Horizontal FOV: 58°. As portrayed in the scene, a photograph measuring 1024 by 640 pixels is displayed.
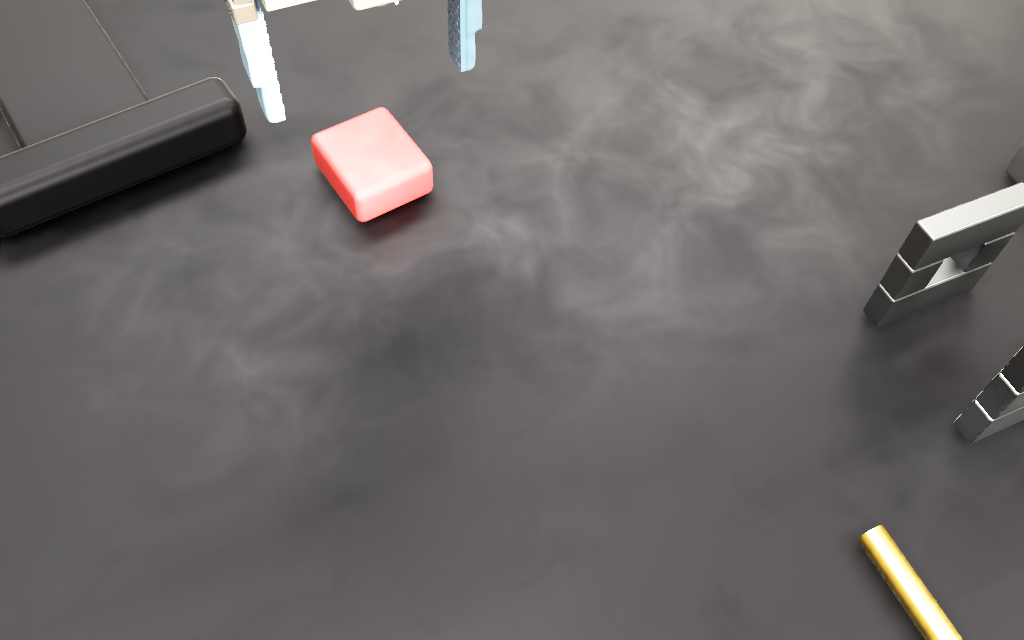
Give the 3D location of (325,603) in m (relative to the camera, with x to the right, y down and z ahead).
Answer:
(-0.097, 0.147, 0.482)

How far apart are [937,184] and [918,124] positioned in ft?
0.201

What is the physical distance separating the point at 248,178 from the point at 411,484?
0.261m

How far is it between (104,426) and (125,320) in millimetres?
74

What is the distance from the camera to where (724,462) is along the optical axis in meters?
0.537

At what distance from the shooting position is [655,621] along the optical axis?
484 millimetres

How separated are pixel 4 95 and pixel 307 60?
21.2 centimetres

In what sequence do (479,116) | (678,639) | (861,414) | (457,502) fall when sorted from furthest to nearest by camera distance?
(479,116), (861,414), (457,502), (678,639)

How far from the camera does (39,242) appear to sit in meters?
0.608

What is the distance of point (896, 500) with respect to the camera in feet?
1.731

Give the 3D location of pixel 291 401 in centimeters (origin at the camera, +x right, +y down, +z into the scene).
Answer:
(-13.0, 4.8, 54.9)

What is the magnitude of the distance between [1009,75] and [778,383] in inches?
14.60

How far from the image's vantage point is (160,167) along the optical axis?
63.3 centimetres

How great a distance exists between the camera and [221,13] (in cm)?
74.4

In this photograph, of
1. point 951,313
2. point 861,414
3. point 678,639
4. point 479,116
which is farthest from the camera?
point 479,116

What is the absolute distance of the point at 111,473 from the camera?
0.519 meters

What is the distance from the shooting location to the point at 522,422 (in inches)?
21.52

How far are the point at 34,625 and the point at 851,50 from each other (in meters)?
0.694

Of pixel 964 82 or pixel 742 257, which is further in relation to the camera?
pixel 964 82

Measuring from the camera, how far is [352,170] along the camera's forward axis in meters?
0.614

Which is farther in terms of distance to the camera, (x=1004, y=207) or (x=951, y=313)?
(x=951, y=313)

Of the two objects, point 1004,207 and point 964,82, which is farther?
point 964,82

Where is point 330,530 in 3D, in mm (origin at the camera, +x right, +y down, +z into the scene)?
(-99, 114, 505)
